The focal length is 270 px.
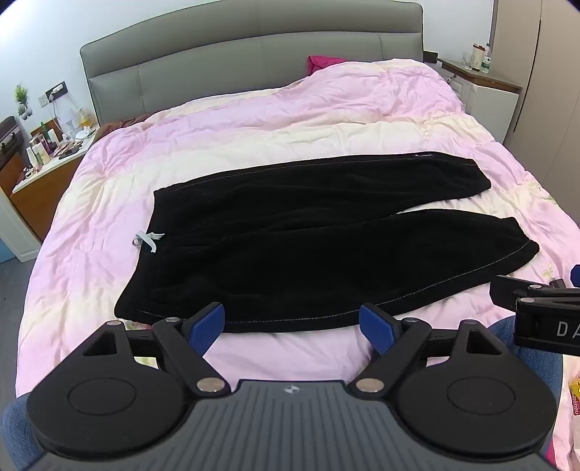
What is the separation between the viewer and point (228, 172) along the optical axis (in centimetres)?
66.7

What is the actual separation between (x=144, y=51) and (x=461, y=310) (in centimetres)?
155.0

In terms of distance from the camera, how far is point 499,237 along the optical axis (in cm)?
49.1

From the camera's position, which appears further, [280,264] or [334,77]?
[334,77]

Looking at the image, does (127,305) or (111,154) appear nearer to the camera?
(127,305)

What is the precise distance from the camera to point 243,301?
436mm

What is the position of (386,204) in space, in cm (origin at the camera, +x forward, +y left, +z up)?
(57.5, -21.4, 8.2)

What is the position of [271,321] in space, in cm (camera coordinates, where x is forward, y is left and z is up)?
(42.3, 3.2, -13.1)

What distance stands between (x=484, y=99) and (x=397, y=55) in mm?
614

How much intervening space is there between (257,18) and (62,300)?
1.36m

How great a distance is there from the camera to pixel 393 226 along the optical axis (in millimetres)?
523

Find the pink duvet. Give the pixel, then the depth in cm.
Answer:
(254, 120), 82.7 cm

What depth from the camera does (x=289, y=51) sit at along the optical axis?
1.06 metres

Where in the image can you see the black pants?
(326, 239)

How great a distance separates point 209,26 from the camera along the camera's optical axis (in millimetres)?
931

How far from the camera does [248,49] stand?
1.03m

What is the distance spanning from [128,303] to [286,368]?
0.29m

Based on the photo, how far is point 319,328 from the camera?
0.42 meters

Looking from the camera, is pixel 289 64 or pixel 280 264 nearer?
pixel 280 264
